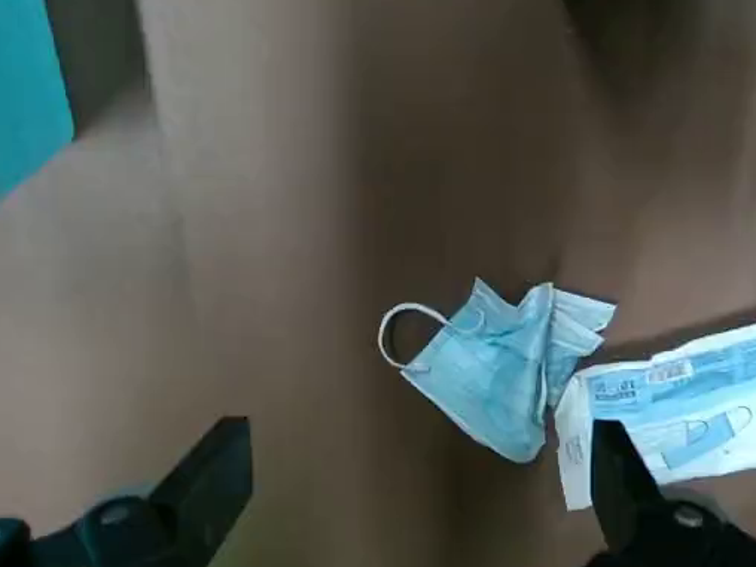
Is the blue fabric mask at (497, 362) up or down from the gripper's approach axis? Move the gripper down.
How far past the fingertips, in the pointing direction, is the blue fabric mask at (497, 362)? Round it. Around 20 centimetres to go.
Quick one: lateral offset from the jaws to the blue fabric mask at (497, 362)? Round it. 3 centimetres right, more or less.
